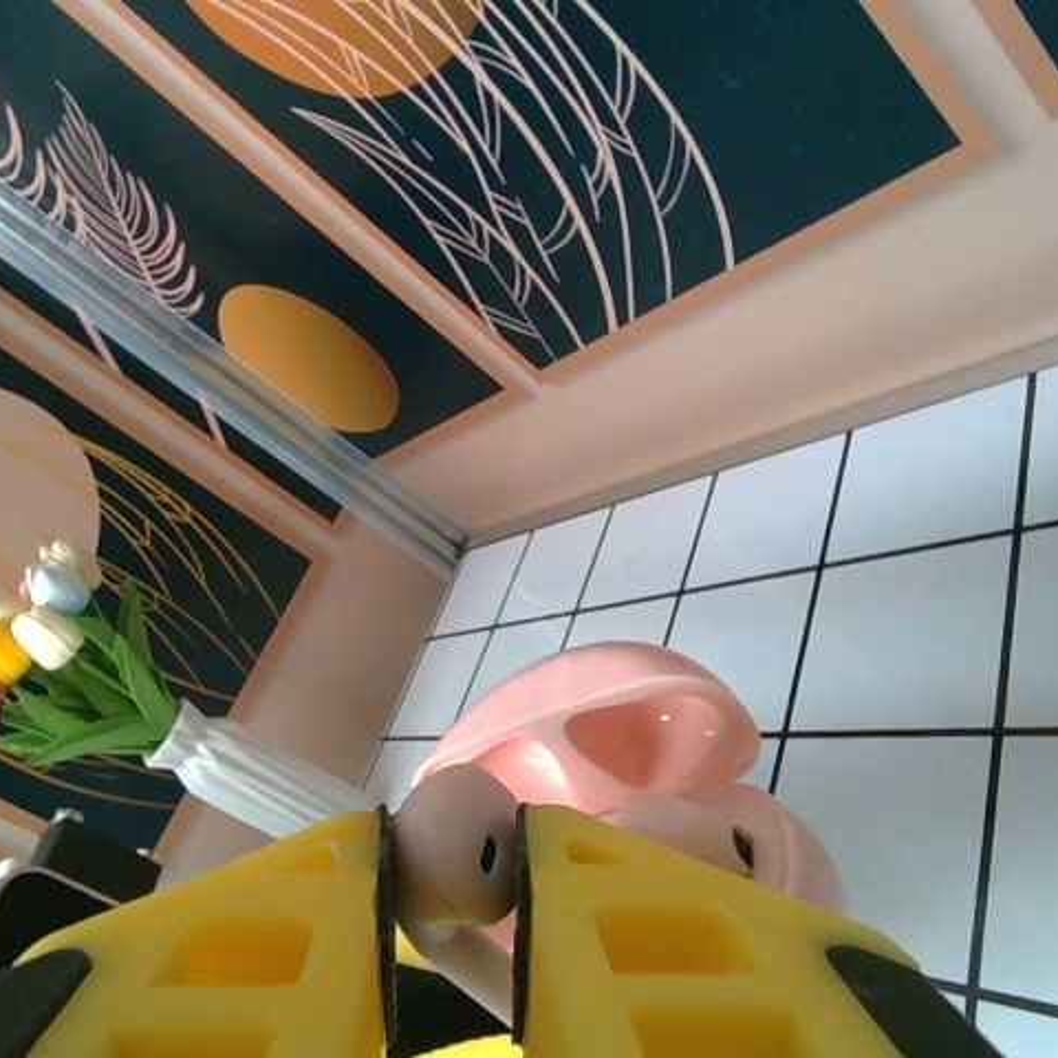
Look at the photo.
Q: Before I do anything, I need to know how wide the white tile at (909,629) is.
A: 90 millimetres.
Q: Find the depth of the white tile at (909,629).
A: 407 millimetres.
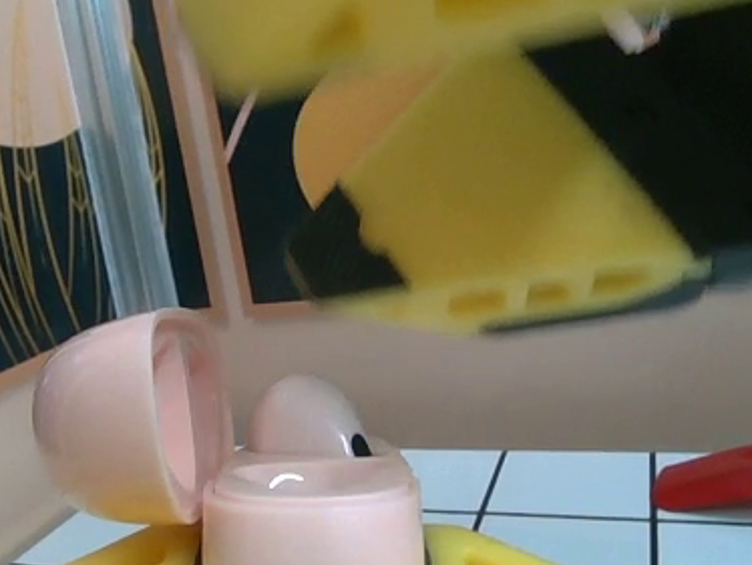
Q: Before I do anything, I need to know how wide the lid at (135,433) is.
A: 21 millimetres.
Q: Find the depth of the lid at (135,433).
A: 75 millimetres.
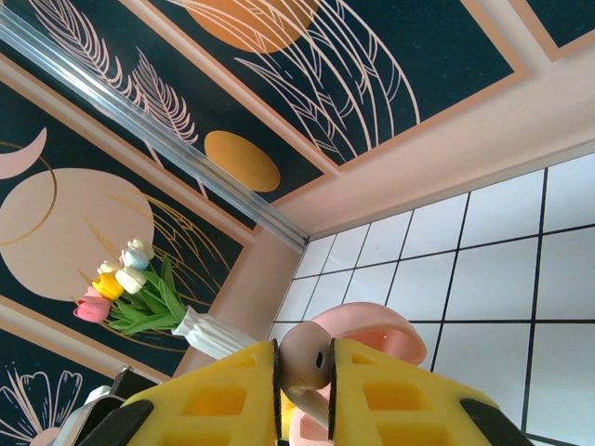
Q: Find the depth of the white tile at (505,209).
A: 447 millimetres.
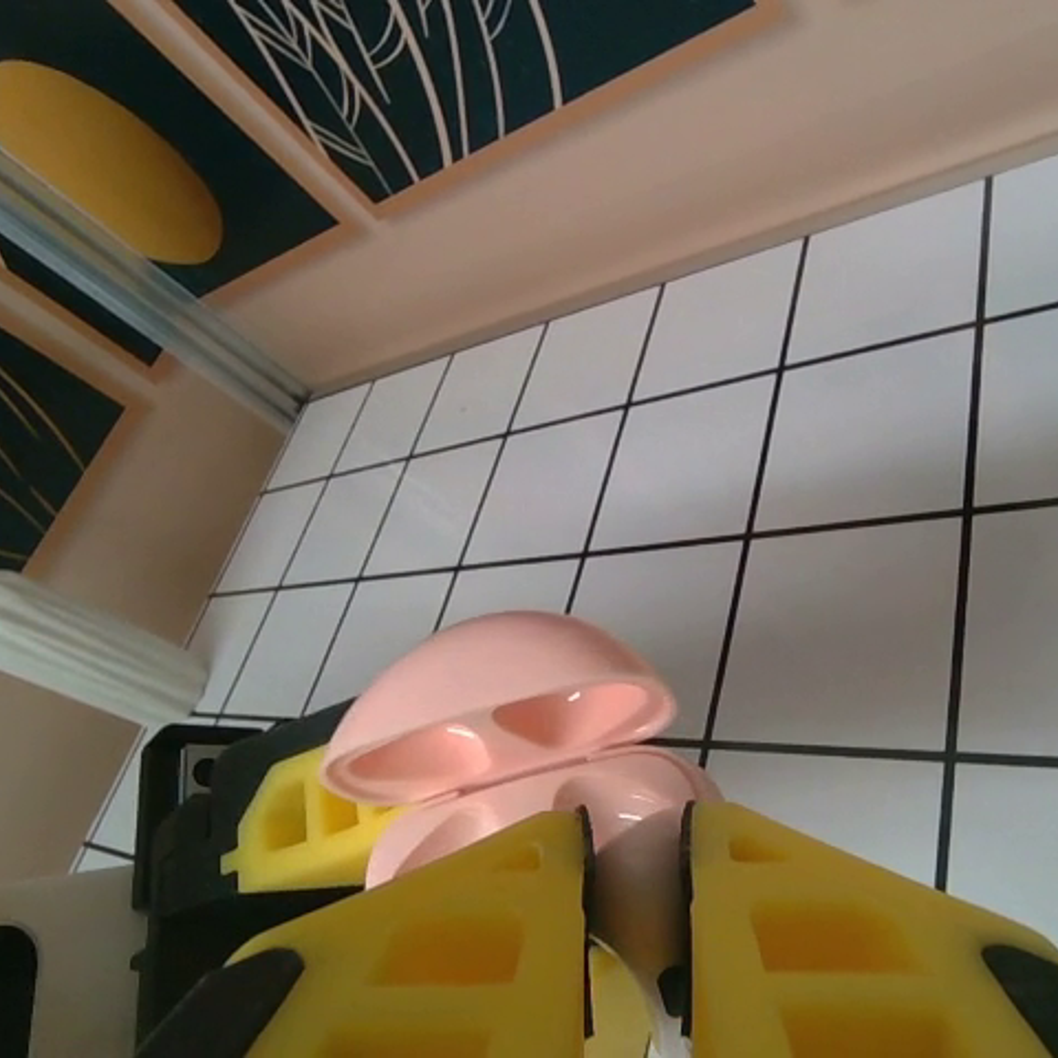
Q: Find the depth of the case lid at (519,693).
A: 104 millimetres.
